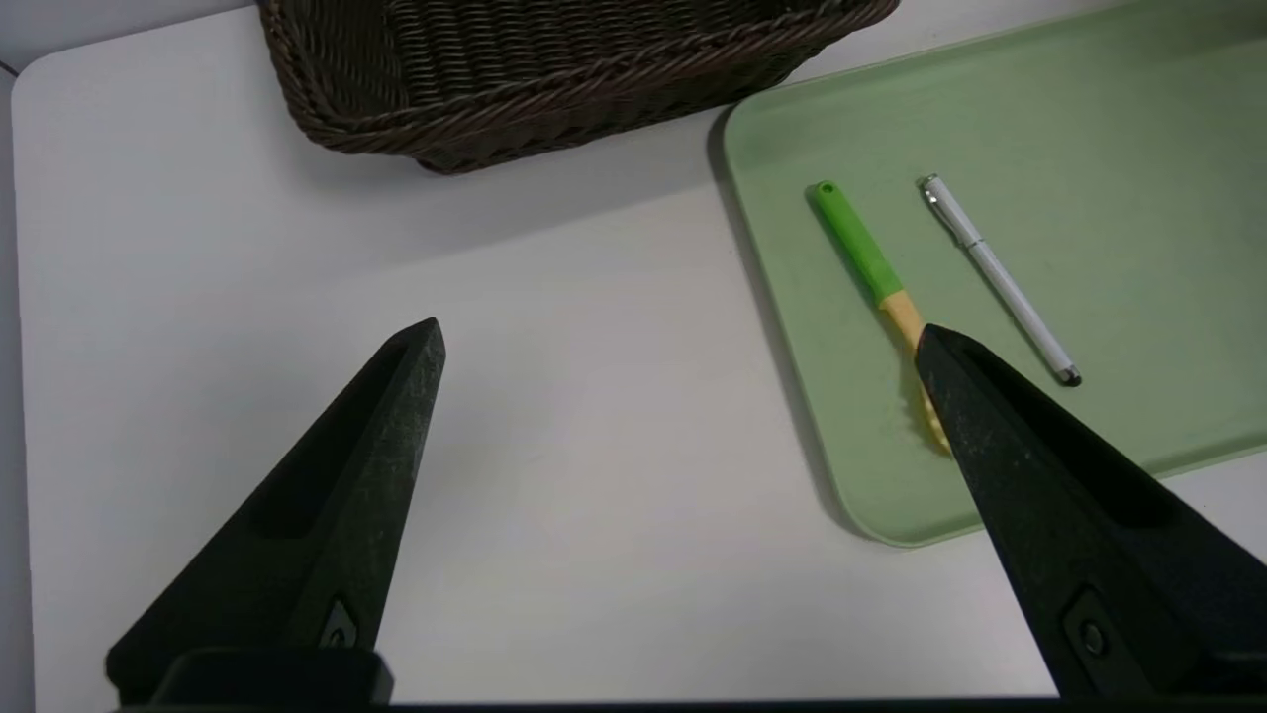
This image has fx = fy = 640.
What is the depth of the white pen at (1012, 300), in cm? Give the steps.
Actual size ≈ 13.8 cm
Edge pixels: (925, 178), (1074, 386)
Size in pixels = √((1074 − 925)² + (386 − 178)²) = 256 px
Depth = focal length × actual size / size in pixels = 640 × 13.8 / 256 = 34.5 cm
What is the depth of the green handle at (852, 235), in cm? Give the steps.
Actual size ≈ 7.7 cm
Edge pixels: (820, 183), (890, 295)
Size in pixels = √((890 − 820)² + (295 − 183)²) = 132 px
Depth = focal length × actual size / size in pixels = 640 × 7.7 / 132 = 37.3 cm
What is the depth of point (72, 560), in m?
0.343
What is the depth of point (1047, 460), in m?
0.086
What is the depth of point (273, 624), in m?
0.064
